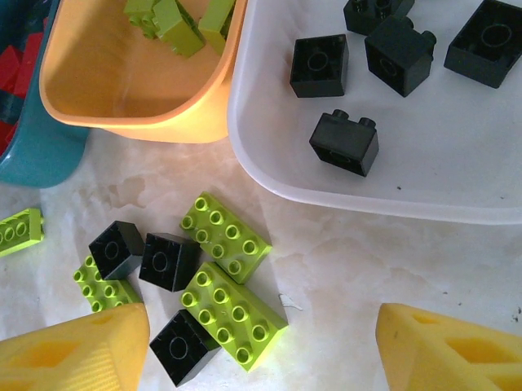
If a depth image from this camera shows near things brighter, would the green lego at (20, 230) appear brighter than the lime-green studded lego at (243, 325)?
No.
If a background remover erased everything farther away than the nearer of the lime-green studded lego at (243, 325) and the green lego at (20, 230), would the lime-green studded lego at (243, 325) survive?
Yes.
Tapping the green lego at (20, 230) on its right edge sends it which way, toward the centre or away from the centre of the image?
Away from the centre.
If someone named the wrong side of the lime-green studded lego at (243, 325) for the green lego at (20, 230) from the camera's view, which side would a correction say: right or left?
Left.
